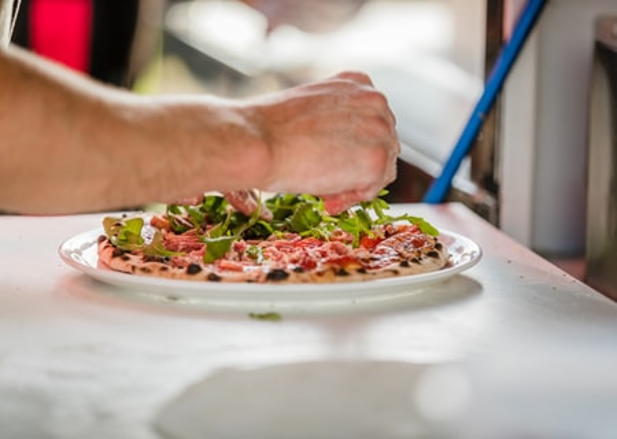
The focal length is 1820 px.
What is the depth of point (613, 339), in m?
1.197
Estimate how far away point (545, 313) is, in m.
1.264
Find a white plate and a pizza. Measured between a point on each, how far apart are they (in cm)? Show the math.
White plate: pixel (265, 294), depth ~ 126.7 cm
Pizza: pixel (270, 243), depth ~ 141.0 cm
Offset across the image ~ 3.3 cm
Depth offset = 141.0 - 126.7 = 14.3 cm
Straight-line distance = sqrt(offset across the image**2 + depth offset**2) = sqrt(3.3**2 + 14.3**2) = 14.7 cm
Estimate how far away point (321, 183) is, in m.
1.224
